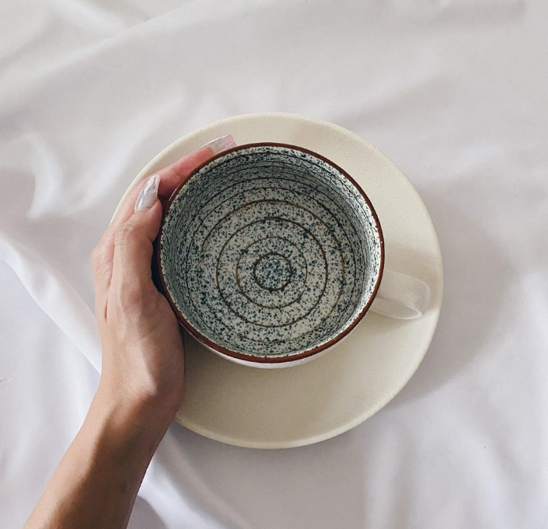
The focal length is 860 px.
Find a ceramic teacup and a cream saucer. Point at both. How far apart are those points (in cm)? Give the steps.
Ceramic teacup: at (275, 257), depth ≈ 39.3 cm
Cream saucer: at (363, 349), depth ≈ 37.8 cm
Difference in the image plane ≈ 5.6 cm
Depth difference = 39.3 − 37.8 = 1.5 cm
Straight-line distance = √(difference in the image plane² + depth difference²) = √(5.6² + 1.5²) = 5.8 cm
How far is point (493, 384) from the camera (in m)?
0.409
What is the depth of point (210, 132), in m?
0.387
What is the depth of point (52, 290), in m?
0.401
